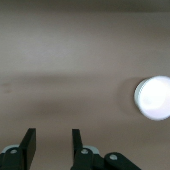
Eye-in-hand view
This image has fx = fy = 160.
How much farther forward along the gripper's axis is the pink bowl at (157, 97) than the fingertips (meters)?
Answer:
approx. 0.33 meters
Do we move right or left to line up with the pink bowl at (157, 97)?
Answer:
right
